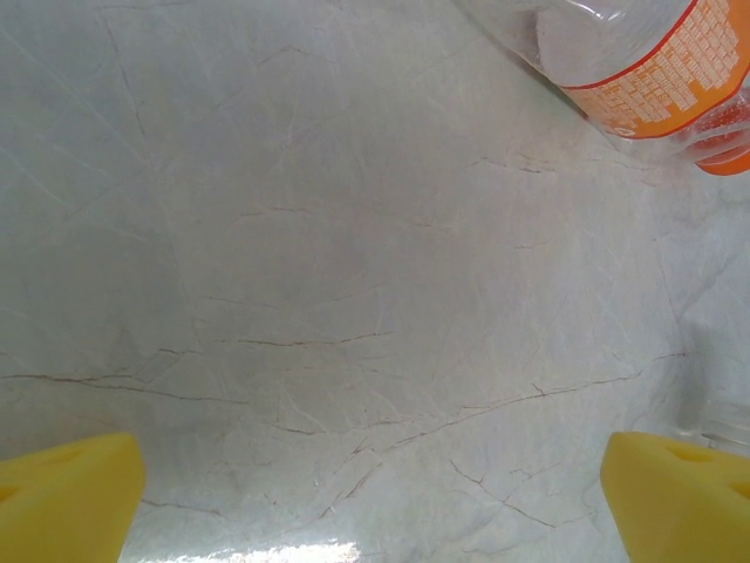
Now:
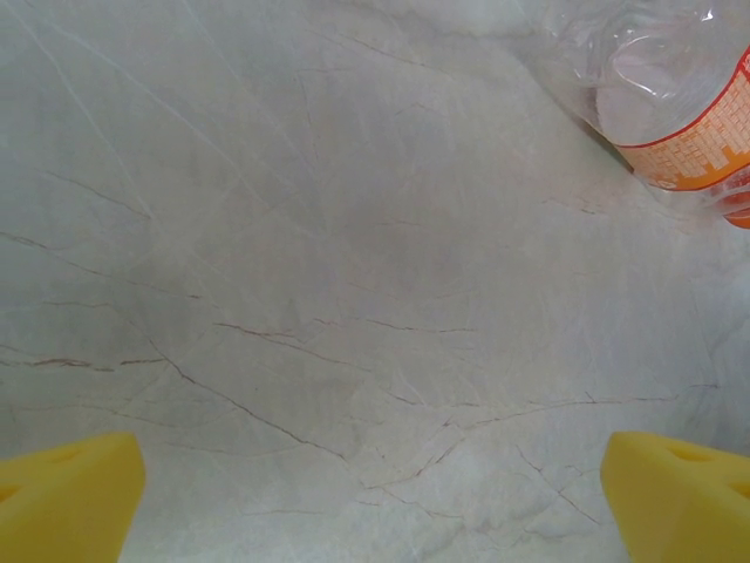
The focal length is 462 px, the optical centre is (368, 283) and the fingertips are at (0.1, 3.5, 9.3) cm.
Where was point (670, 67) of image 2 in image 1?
out of view
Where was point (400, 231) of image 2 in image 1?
[276, 221]
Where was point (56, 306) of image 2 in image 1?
out of view
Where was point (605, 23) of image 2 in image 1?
out of view
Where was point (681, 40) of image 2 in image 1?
out of view
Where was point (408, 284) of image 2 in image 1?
[293, 288]
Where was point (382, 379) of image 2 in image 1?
[266, 411]
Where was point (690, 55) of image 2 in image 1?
out of view
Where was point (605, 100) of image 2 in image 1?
[545, 28]
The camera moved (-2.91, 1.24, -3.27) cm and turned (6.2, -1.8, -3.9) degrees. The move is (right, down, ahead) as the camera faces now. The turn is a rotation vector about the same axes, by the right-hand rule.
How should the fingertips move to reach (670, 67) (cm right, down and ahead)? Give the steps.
In image 1: out of view, so can't triangulate
Depth ≈ 14.9 cm
Right of the camera ≈ 9.9 cm
Down from the camera ≈ -7.1 cm
From the fingertips = (right, down, depth) - fingertips = (9.9, -7.1, 14.9) - (0.1, 3.5, 9.3) = (9.8, -10.6, 5.6) cm
Between the fingers? no
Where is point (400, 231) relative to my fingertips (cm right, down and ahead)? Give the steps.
In image 1: (276, 221)
Lens distortion: small
Without the rotation = (276, 221) rotated by (-6.2, 1.8, 3.9) degrees = (294, 266)
Disparity in x = 294 - 400 = -106 px
Pixels from centre = 294 - 368 = -74 px
Depth = (focal length × move right - pixels from centre × move ahead) / disparity = (462 × (-2.91) - (-74) × (-3.27)) / (-106) = (-1344.42 - 241.98) / (-106) = -1586.4 / (-106) = 15.0 cm
Right of the camera = (x - centre x) × depth / focal length = (400 - 368) × 15.0 / 462 = 1.0 cm
Down from the camera = (y - centre y) × depth / focal length = (231 - 283) × 15.0 / 462 = -1.7 cm
From the fingertips = (right, down, depth) - fingertips = (1.0, -1.7, 15.0) - (0.1, 3.5, 9.3) = (0.9, -5.2, 5.7) cm
Between the fingers? no
